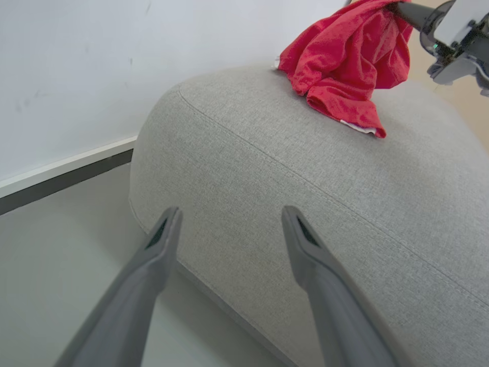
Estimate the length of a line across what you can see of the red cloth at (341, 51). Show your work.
Actual size ≈ 15.1 cm
Opposite edges: (298, 36), (407, 75)
Apparent size = √((407 - 298)² + (75 - 36)²) = 116 px
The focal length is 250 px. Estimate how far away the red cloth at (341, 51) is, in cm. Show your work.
Distance = focal length × actual size / apparent size = 250 × 15.1 / 116 = 32.5 cm
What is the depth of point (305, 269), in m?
0.081
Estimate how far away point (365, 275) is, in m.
0.231
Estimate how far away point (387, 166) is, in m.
0.271
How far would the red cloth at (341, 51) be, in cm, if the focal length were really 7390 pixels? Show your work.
Distance = focal length × actual size / apparent size = 7390 × 15.1 / 116 = 962.0 cm
